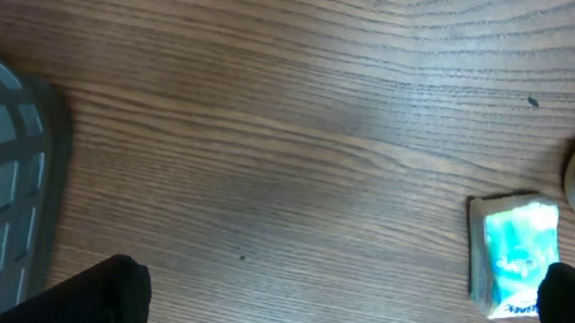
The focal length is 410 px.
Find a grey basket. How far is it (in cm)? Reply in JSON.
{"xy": [1, 115], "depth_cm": 18.4}
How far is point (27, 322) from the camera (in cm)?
6.3
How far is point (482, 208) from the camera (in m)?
0.263
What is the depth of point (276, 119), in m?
0.264
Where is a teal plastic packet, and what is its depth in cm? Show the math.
Position in the image: (512, 222)
Endpoints: (513, 197), (513, 316)
Size in the image = 316 - 197 = 119 px
Actual size ≈ 7.4 cm
Depth = focal length · actual size / size in the image = 410 · 7.4 / 119 = 25.5 cm
